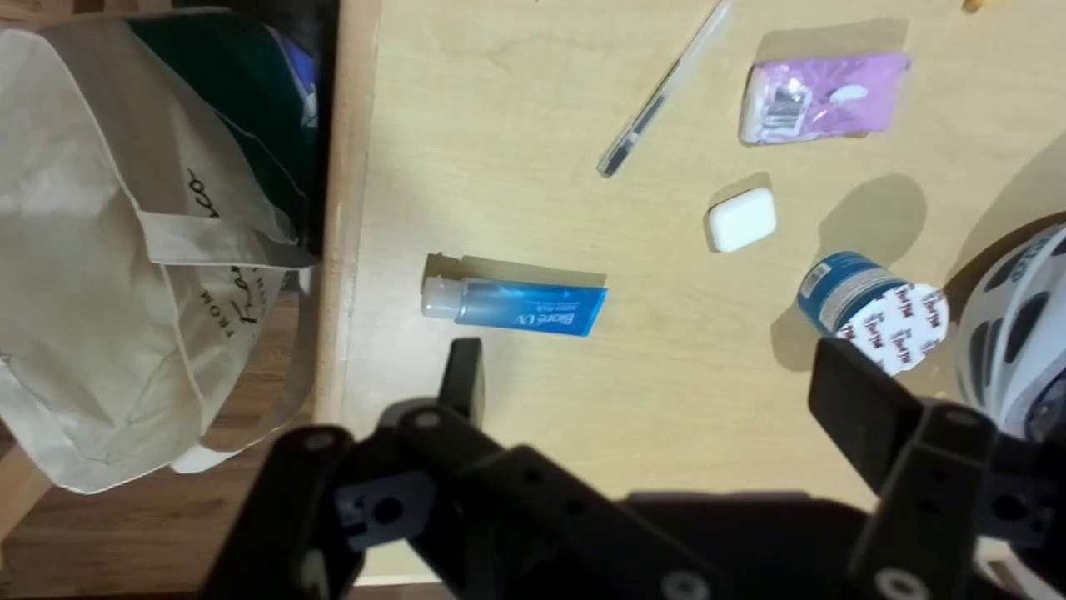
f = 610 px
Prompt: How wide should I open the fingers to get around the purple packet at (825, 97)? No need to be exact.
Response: Around 58 millimeters.

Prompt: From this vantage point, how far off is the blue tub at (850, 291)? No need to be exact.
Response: Around 500 millimeters.

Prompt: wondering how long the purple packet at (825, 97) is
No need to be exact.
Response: Around 111 millimeters.

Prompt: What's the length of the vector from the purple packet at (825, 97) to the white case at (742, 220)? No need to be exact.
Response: Around 105 millimeters.

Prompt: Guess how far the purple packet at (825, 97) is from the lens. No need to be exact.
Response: Around 440 millimeters.

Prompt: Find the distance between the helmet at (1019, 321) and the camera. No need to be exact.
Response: Around 518 millimeters.

